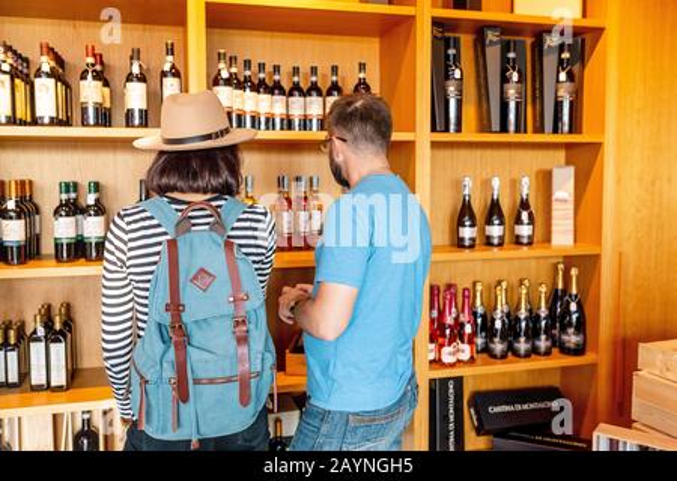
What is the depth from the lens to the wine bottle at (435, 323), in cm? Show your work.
Edges: (435, 284), (433, 362)
True span across the view ~ 25.4 cm
Span in pixels = sqrt((435 - 433)**2 + (362 - 284)**2) = 78 px
Focal length ~ 690 px
Distance = focal length * true span / span in pixels = 690 * 25.4 / 78 = 224.7 cm
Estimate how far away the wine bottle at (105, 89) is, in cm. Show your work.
Edges: (100, 52), (109, 127)
True span across the view ~ 21.2 cm
Span in pixels = sqrt((109 - 100)**2 + (127 - 52)**2) = 76 px
Distance = focal length * true span / span in pixels = 690 * 21.2 / 76 = 192.5 cm
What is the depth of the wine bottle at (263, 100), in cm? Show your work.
Edges: (262, 61), (264, 130)
True span across the view ~ 20.4 cm
Span in pixels = sqrt((264 - 262)**2 + (130 - 61)**2) = 69 px
Distance = focal length * true span / span in pixels = 690 * 20.4 / 69 = 204.0 cm
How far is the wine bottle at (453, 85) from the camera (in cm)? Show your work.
Edges: (454, 41), (452, 133)
True span across the view ~ 28.6 cm
Span in pixels = sqrt((454 - 452)**2 + (133 - 41)**2) = 92 px
Distance = focal length * true span / span in pixels = 690 * 28.6 / 92 = 214.5 cm
